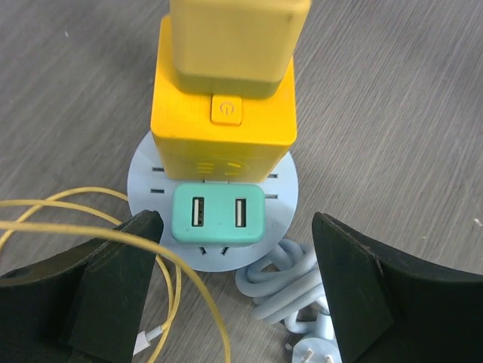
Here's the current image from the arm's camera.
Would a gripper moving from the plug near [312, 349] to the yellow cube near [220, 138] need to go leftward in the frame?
yes
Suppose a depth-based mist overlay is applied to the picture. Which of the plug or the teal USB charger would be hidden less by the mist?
the teal USB charger
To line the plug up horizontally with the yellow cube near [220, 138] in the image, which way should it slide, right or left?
left
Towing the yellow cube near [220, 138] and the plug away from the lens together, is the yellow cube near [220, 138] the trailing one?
yes
